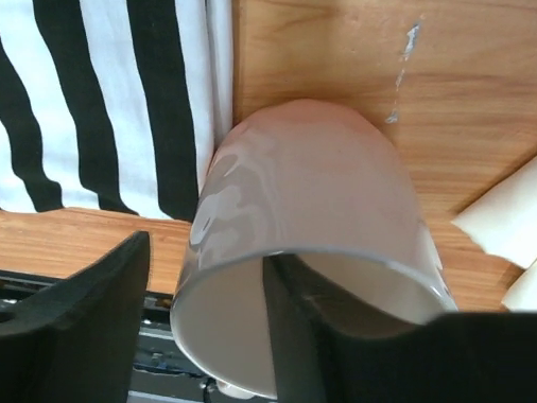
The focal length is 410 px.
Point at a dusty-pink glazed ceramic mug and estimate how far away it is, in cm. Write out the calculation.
Position in the image: (307, 182)
Edges: (175, 298), (411, 183)
Apparent span = sqrt((411 - 175)**2 + (298 - 183)**2) = 263 px
True span ~ 8.6 cm
Depth = focal length * true span / apparent span = 410 * 8.6 / 263 = 13.4 cm
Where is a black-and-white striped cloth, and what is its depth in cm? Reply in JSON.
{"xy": [59, 70], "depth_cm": 17.1}
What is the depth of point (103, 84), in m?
0.170
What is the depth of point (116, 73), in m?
0.166
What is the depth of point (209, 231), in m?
0.127
